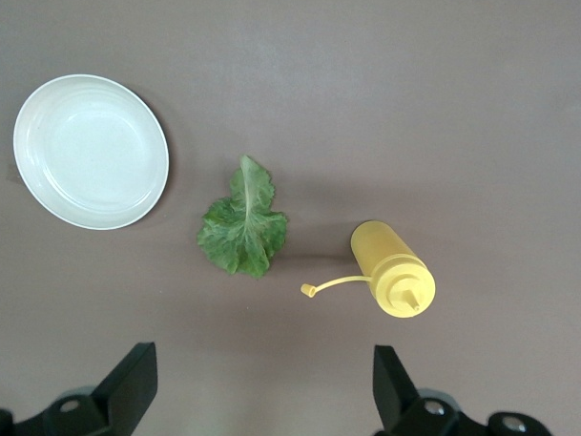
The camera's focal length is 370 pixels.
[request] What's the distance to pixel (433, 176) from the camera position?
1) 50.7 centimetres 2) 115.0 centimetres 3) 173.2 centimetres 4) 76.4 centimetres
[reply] 1
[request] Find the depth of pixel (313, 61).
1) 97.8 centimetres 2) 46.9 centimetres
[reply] 2
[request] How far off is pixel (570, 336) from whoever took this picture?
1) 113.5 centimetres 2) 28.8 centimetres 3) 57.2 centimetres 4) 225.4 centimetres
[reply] 3
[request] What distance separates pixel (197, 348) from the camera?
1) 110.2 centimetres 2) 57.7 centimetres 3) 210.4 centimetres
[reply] 2
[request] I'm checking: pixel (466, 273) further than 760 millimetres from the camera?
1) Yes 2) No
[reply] 2
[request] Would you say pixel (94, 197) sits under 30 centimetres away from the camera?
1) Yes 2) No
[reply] 2
